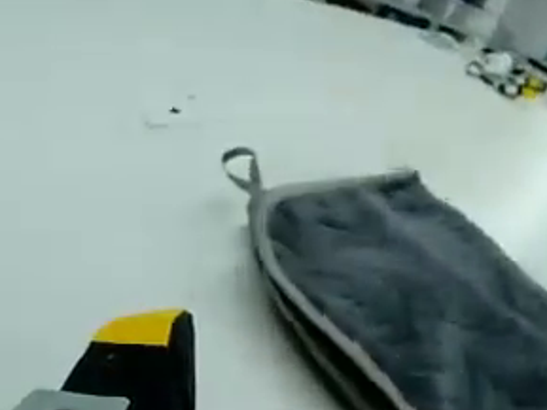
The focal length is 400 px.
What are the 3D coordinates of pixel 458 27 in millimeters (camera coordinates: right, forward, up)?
(1953, 3707, 1926)

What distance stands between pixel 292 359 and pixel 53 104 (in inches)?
10.02

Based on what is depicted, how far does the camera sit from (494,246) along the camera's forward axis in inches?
10.87

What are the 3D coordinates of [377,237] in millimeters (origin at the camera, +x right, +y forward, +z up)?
(62, 237, -20)

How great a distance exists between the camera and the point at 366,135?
428 mm

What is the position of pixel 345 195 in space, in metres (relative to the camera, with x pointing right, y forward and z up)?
(0.047, 0.260, 0.006)

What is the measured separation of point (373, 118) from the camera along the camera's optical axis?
0.475 metres

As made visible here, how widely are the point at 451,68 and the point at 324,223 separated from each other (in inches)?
36.14

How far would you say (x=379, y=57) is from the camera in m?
0.758

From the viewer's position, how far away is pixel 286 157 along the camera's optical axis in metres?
0.338

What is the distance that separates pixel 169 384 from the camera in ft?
0.286

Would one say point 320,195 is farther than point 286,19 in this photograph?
No

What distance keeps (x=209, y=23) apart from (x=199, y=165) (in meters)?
0.362

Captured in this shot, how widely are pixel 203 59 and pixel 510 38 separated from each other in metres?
5.595

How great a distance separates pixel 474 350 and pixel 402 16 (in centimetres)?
397.9

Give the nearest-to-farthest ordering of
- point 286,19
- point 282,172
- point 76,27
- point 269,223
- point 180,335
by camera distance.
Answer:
point 180,335 < point 269,223 < point 282,172 < point 76,27 < point 286,19

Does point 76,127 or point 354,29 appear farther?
point 354,29

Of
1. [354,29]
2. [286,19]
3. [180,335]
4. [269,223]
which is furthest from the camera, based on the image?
[354,29]

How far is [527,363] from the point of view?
0.603ft

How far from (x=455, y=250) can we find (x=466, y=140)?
32.6 cm

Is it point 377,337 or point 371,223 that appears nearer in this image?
point 377,337

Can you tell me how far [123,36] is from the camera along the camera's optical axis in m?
0.424

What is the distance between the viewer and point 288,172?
32.1 centimetres
